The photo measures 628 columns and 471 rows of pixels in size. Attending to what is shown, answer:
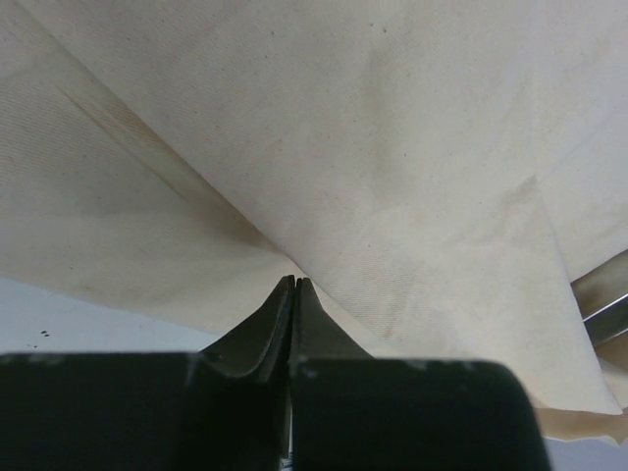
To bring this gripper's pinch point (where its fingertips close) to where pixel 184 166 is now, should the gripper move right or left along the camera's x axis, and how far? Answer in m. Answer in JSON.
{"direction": "left", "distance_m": 0.036}

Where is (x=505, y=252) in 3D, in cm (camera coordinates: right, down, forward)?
(10.5, 0.7, 20.9)

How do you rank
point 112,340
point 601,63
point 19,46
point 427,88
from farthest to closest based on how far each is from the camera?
point 112,340, point 601,63, point 427,88, point 19,46

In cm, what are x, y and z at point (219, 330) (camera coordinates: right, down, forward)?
(-4.6, 4.5, 19.3)

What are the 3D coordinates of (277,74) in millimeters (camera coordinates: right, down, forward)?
(-10, -48, 111)

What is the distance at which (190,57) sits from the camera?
0.330ft

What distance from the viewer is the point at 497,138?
15.9 centimetres

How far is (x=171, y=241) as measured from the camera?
0.464 ft

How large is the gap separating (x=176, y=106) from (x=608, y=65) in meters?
0.17

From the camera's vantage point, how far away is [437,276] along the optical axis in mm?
201

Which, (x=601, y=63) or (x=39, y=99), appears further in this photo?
(x=601, y=63)

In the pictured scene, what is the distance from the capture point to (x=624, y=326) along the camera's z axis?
37.9 cm

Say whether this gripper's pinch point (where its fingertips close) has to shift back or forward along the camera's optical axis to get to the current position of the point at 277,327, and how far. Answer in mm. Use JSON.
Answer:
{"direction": "back", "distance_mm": 57}

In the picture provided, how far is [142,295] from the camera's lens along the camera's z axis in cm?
15.5

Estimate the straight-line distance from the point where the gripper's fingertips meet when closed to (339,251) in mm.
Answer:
25

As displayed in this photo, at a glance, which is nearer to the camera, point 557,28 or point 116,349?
point 557,28

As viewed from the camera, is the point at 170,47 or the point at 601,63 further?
the point at 601,63

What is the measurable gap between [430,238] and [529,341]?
4.80 inches

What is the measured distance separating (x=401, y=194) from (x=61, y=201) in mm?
122

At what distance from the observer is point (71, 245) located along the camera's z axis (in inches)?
5.10

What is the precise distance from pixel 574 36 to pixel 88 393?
17.7 cm

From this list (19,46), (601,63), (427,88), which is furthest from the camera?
(601,63)

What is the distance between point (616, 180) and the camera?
217 millimetres

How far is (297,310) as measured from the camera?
106 mm

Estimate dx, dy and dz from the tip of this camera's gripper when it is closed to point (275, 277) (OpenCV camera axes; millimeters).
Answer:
(-11, 0, 24)

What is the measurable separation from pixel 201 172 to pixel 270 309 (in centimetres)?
5.2
